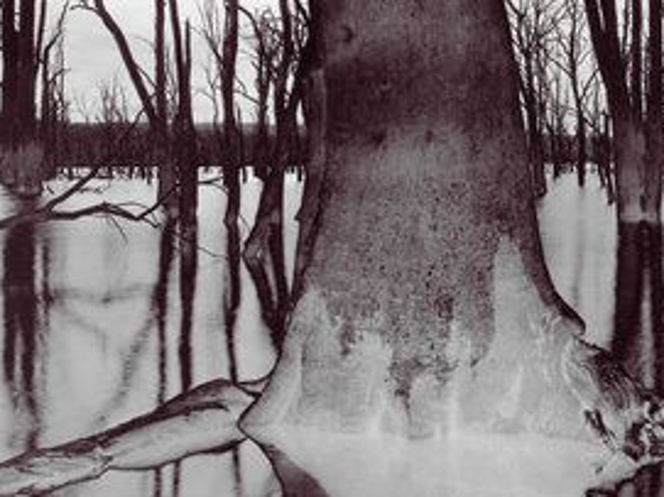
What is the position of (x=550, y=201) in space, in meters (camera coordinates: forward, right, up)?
(26.29, 5.46, 1.16)

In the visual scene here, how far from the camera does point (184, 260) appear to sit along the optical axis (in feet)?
43.4

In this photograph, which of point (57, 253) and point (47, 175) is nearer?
point (57, 253)

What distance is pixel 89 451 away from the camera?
14.9ft

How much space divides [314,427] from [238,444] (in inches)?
54.6

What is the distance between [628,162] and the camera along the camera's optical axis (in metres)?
15.7

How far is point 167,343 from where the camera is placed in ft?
24.4

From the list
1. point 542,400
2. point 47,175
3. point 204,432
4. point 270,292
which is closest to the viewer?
point 542,400

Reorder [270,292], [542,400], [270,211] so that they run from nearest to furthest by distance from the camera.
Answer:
[542,400]
[270,292]
[270,211]

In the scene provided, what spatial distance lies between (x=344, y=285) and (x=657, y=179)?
552 inches

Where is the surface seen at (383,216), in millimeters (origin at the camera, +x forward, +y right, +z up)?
(3335, 163, 101)

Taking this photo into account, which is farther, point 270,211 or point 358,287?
point 270,211

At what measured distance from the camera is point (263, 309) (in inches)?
348

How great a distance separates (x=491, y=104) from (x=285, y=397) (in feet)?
3.75

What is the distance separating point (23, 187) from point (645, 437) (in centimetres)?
2096

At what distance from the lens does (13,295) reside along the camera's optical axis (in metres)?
9.95

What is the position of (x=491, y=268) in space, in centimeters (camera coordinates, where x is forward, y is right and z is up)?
(334, 50, -6)

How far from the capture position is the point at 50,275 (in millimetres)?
11576

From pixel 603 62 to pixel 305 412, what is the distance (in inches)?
493

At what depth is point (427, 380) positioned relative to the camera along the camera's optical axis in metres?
3.27

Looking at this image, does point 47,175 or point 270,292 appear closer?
point 270,292

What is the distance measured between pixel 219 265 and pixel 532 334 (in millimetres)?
9489

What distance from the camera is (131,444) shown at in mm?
4623
